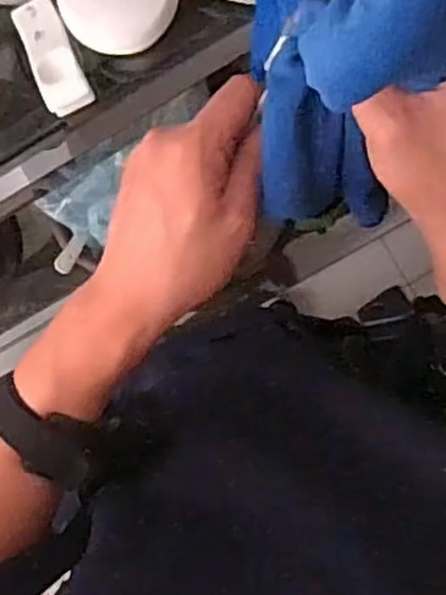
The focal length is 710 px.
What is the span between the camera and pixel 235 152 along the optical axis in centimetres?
35.8

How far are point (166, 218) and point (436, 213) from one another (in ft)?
0.43

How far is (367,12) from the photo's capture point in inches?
11.19

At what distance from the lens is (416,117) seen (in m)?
0.32

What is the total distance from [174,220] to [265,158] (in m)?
0.06

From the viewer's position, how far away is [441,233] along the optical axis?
36.1 cm

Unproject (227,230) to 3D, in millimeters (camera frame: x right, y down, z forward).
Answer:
(2, -33, 350)

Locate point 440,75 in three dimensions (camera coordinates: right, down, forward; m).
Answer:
(0.092, -0.095, 0.310)

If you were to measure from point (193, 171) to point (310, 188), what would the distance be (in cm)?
6.5

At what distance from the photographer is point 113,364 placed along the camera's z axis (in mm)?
355

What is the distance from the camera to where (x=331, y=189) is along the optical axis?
1.246 ft

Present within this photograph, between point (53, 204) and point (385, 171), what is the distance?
40.1 cm

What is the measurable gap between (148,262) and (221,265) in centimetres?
3.7

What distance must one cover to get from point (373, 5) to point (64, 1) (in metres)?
0.32

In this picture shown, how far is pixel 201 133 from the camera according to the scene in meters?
0.34

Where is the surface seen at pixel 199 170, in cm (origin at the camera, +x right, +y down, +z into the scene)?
(-1.1, -6.1, 34.2)

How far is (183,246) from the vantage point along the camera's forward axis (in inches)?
13.54

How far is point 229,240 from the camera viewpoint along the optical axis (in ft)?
1.16
